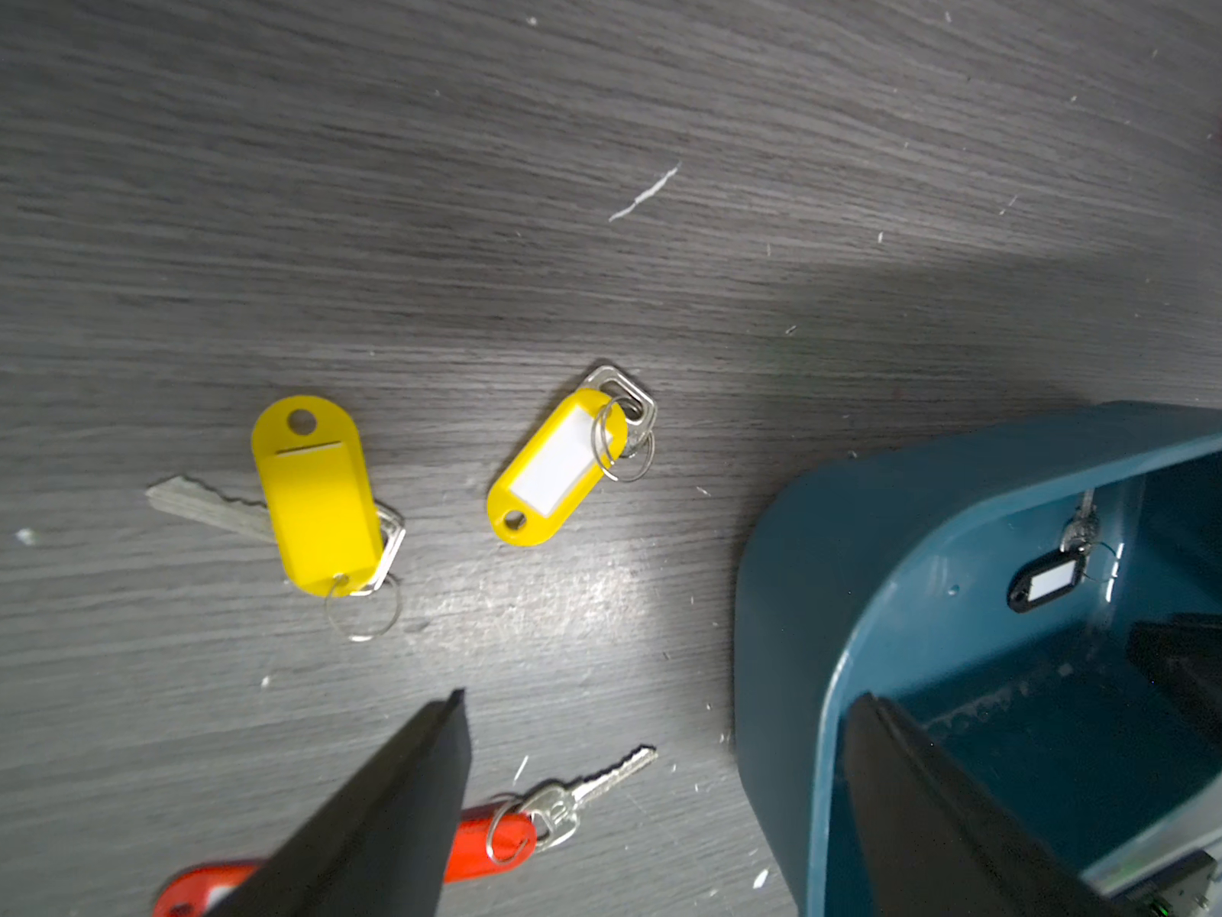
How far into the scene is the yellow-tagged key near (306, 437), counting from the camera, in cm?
12.3 cm
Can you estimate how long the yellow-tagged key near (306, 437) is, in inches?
1.9 in
